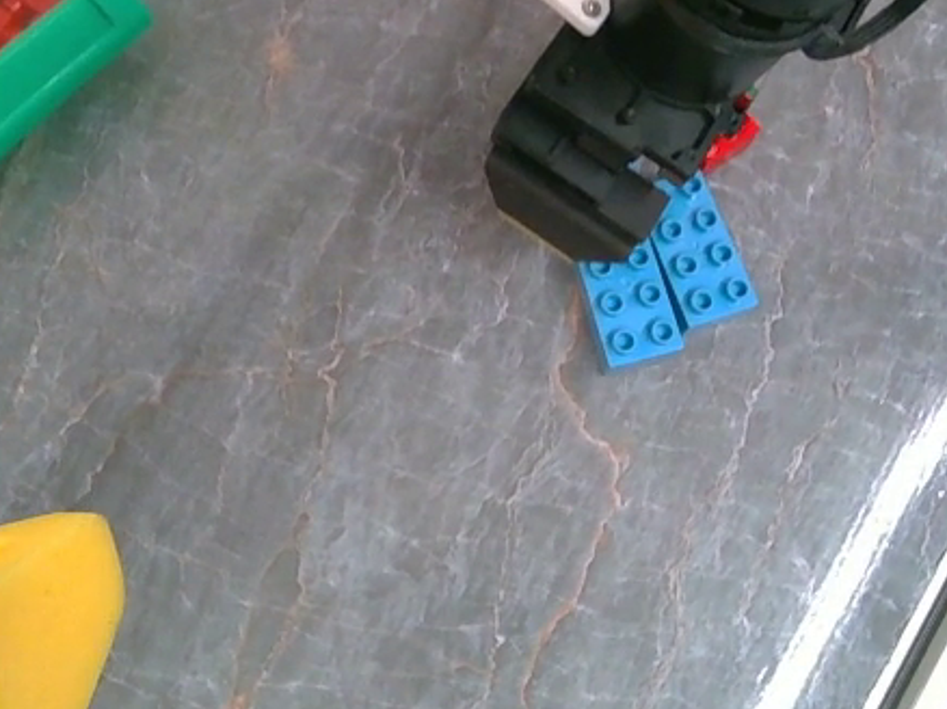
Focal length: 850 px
Question: If I flick the green bin located at x=55, y=63 sideways toward whichever left-or-right border of the image is closest, does it go left or right?
Answer: Left.

Question: If the green bin located at x=55, y=63 were pushed directly away from the centre of the photo, which way would it move in the image, right or left?
Answer: Left.

Question: Which direction, left or right, do you sweep the blue legos located at x=669, y=286 to get it farther from the gripper, as the camera sees it?
Answer: Right.

